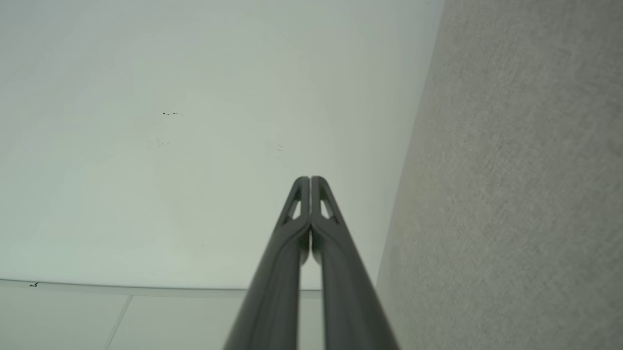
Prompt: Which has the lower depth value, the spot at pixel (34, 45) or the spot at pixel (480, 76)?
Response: spot at pixel (480, 76)

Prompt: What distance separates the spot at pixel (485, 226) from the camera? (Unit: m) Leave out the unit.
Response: 0.190

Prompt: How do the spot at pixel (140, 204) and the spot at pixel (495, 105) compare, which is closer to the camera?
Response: spot at pixel (495, 105)

